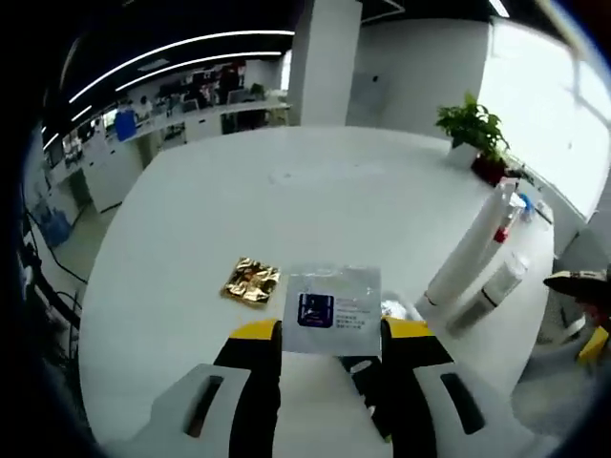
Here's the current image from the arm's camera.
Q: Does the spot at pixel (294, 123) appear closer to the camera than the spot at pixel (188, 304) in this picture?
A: No.
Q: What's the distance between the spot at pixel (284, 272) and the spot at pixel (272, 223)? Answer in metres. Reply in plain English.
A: About 0.10 m.
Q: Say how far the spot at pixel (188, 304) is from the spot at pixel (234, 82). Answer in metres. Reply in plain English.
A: Straight line: 4.09 m.
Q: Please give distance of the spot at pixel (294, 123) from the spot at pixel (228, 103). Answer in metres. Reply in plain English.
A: roughly 1.39 m
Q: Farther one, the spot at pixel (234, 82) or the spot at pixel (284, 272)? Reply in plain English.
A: The spot at pixel (234, 82).
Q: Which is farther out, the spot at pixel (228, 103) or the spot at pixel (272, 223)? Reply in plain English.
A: The spot at pixel (228, 103) lies farther out.
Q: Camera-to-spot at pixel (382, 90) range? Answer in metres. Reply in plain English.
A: I'd estimate 2.33 m.
